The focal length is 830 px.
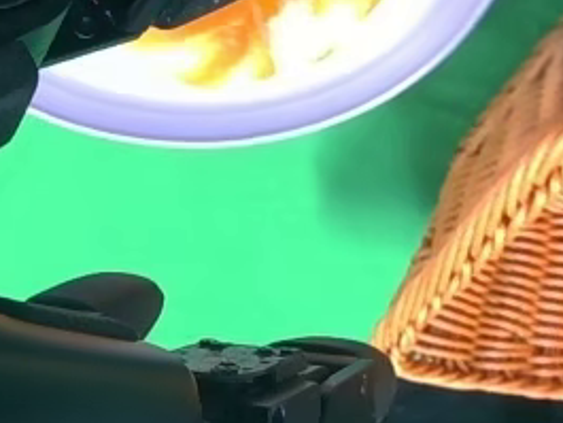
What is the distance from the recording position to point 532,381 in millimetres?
389

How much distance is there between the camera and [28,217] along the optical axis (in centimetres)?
41.4

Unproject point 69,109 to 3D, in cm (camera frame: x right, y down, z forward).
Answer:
(-8.3, -3.9, 31.3)

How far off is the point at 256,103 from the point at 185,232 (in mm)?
130

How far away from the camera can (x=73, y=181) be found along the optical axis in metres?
0.388

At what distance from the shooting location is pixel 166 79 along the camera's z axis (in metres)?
0.307

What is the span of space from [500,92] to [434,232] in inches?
2.42

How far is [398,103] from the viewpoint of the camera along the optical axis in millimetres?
342

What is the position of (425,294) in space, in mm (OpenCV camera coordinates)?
(53, 31, 319)

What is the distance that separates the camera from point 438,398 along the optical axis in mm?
871

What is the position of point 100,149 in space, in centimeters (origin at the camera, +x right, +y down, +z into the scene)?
(-8.2, -2.8, 36.7)

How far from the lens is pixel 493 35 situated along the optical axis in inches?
12.33

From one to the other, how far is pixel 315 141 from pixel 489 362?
12.8cm

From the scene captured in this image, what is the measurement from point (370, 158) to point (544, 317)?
4.34 inches

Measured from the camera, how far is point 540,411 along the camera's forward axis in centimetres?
86.2

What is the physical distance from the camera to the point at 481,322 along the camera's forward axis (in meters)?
0.388
